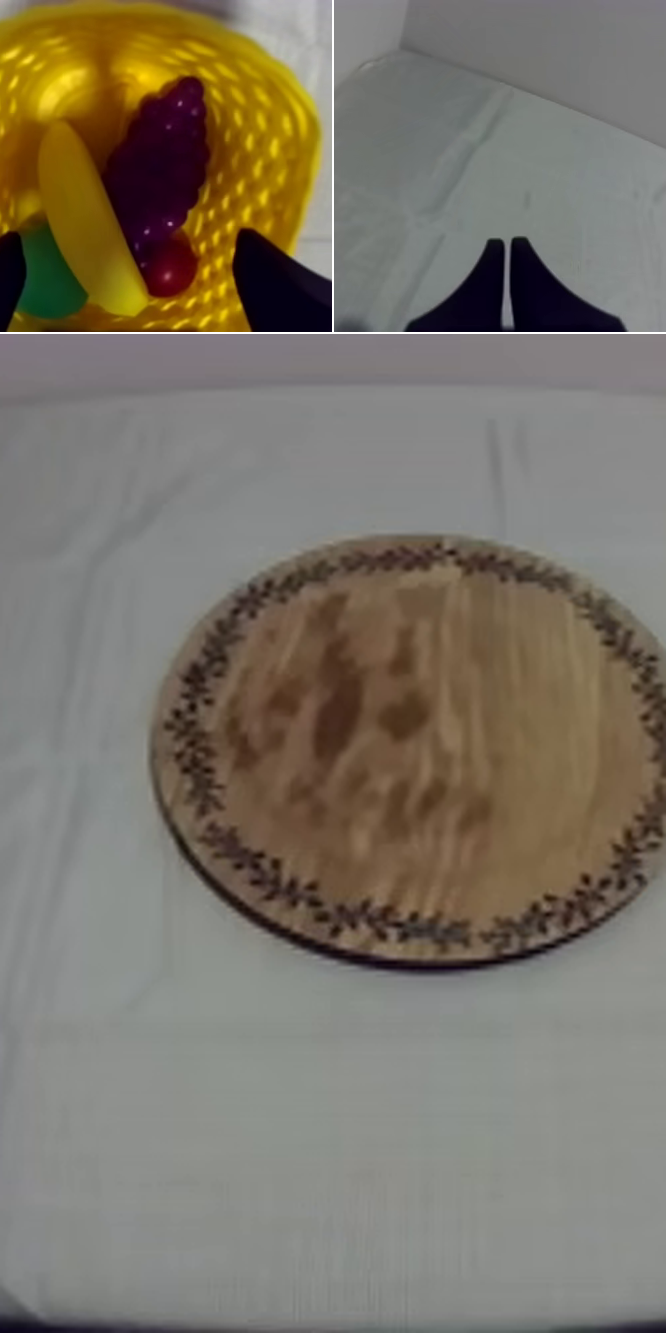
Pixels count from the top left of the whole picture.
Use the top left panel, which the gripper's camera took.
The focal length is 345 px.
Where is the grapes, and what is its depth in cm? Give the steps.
Pixel: (164, 168)
Opposite edges: (123, 140), (200, 186)
Size in the image = √((200 - 123)² + (186 - 140)²) = 90 px
True size ≈ 5.5 cm
Distance from the camera = focal length × true size / size in the image = 345 × 5.5 / 90 = 21.1 cm
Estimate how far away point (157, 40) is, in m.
0.169
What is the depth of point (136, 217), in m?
0.196
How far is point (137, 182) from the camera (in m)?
0.200
